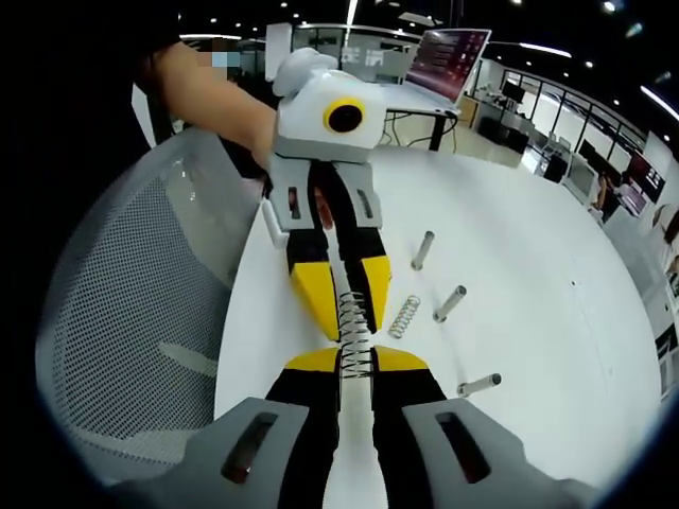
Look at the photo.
Q1. Depth of pixel (439, 188) from the viewer? Answer in centimeters. Tell me briefly.
A1. 43.6 cm from the camera.

Q2. Depth of pixel (421, 373) from the viewer? Answer in centimeters. Tell me briefly.
A2. 7.6 cm from the camera.

Q3. Depth of the loose spring located at (403, 315) from the viewer? Answer in centimeters. Tell me briefly.
A3. 23.4 cm from the camera.

Q4. Depth of pixel (473, 211) from the viewer? Answer in centimeters. Tell me briefly.
A4. 39.0 cm from the camera.

